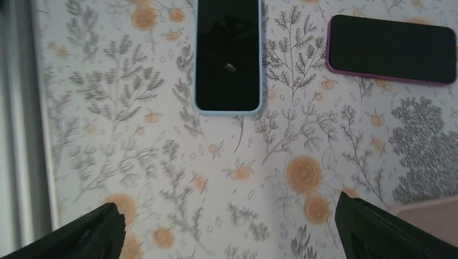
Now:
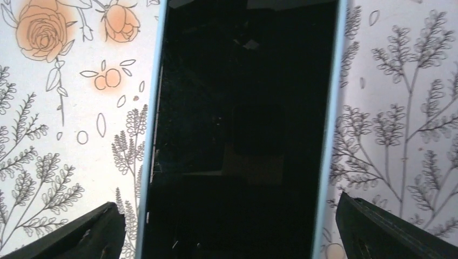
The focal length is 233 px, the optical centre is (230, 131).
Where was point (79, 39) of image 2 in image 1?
[159, 21]
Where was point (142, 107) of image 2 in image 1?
[188, 45]
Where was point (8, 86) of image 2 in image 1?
[129, 41]
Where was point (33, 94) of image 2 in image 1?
[140, 44]
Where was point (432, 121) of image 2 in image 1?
[298, 42]
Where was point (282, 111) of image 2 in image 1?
[243, 42]
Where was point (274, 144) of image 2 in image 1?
[241, 54]
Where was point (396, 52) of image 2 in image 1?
[282, 19]
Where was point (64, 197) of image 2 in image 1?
[156, 84]
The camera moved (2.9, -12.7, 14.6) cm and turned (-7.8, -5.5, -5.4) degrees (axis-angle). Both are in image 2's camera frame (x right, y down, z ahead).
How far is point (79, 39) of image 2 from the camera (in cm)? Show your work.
Same point in image 1: (159, 21)
Lens distortion: small
Corrected for the turn = (159, 21) rotated by (7.8, 5.5, 5.4) degrees = (191, -23)
Shift in x = 191 - 79 = 112 px
Pixels from centre = 191 - 230 = -39 px
Depth = (focal length × move right - pixels from centre × move ahead) / shift = (233 × 2.9 - (-39) × 14.6) / 112 = (675.7 - (-569.4)) / 112 = 1245.1 / 112 = 11.1 cm
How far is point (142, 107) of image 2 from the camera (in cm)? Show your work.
Same point in image 1: (188, 45)
Lens distortion: small
Corrected for the turn = (188, 45) rotated by (7.8, 5.5, 5.4) degrees = (219, 5)
Shift in y = 5 - 107 = -102 px
Pixels from centre = 5 - 131 = -126 px
Depth = (focal length × move down - pixels from centre × move ahead) / shift = (233 × (-12.7) - (-126) × 14.6) / (-102) = (-2959.1 - (-1839.6)) / (-102) = -1119.5 / (-102) = 11.0 cm
